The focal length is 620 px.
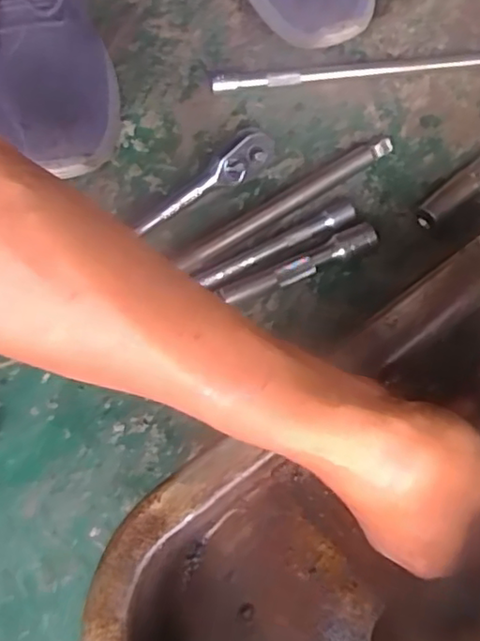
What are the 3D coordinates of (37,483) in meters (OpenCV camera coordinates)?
(-0.122, 0.098, 0.384)

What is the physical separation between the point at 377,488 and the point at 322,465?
0.023 metres

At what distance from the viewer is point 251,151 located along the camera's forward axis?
0.414m

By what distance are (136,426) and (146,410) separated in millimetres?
11

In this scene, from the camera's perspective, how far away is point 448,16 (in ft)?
1.522

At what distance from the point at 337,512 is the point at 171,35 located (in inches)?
14.22

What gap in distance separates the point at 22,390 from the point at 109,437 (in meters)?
0.064

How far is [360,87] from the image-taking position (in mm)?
453

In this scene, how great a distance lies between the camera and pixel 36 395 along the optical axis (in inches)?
15.75

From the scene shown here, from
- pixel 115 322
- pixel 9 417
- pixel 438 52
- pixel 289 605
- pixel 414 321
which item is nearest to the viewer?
pixel 115 322

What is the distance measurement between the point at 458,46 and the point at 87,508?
42.1 cm

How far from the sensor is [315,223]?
1.367 feet

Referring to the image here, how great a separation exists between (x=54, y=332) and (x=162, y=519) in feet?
0.368

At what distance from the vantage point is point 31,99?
0.402 meters

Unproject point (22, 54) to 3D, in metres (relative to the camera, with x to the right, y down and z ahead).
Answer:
(-0.140, -0.172, 0.399)

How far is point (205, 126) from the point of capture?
0.446 m

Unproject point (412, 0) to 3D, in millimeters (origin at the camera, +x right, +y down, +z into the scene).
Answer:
(136, -253, 471)

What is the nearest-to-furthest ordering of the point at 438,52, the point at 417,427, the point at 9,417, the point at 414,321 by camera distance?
the point at 417,427 < the point at 414,321 < the point at 9,417 < the point at 438,52

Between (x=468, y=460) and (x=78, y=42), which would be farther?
(x=78, y=42)

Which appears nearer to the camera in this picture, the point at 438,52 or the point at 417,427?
the point at 417,427

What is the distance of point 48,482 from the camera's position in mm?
384

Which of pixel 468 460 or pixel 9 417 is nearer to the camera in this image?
pixel 468 460

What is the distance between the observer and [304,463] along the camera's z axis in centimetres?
24.0
